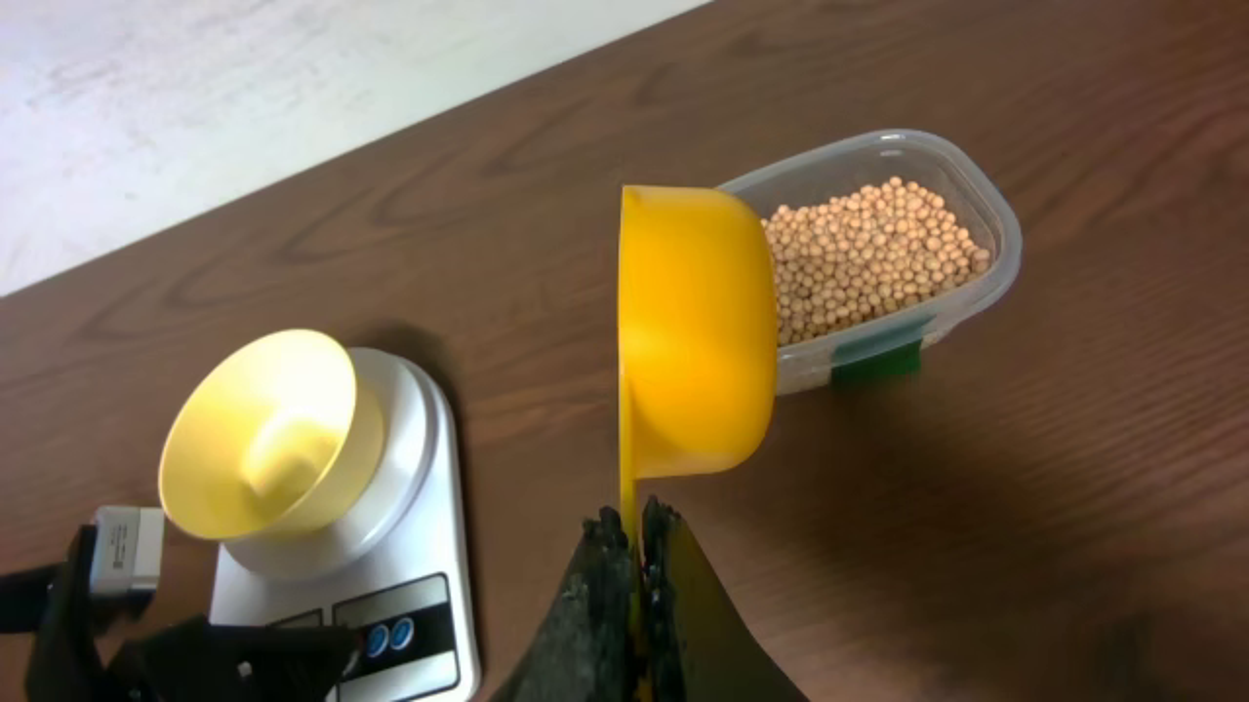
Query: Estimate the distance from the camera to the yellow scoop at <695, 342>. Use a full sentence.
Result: The yellow scoop at <695, 342> sits 9.5 cm from the camera.
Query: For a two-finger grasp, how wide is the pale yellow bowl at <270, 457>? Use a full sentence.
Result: The pale yellow bowl at <270, 457> measures 11.8 cm across.
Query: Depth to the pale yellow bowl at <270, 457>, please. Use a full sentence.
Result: The z-distance from the camera to the pale yellow bowl at <270, 457> is 36.6 cm.
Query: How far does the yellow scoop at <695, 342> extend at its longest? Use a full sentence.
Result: The estimated length of the yellow scoop at <695, 342> is 4.9 cm.
